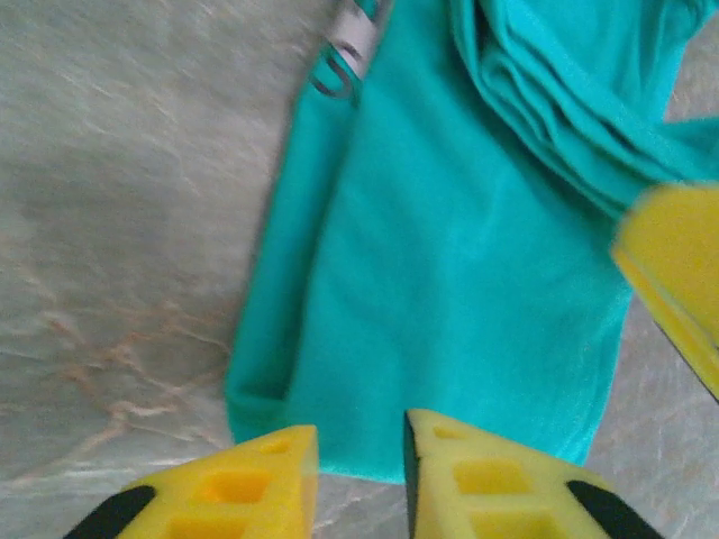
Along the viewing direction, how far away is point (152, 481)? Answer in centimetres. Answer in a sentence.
The camera is separated from point (152, 481) by 6.7 centimetres.
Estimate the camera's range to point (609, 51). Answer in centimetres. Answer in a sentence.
Measured from the camera, point (609, 51) is 16.9 centimetres away.
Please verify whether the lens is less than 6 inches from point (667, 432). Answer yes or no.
no
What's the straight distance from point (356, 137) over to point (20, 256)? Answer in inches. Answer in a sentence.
The 3D distance between point (356, 137) and point (20, 256) comes to 3.3 inches.
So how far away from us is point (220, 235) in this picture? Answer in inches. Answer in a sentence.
Seen from the camera, point (220, 235) lies at a depth of 4.6 inches.
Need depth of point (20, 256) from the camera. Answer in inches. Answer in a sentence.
Along the camera's viewing axis, point (20, 256) is 3.8 inches out.
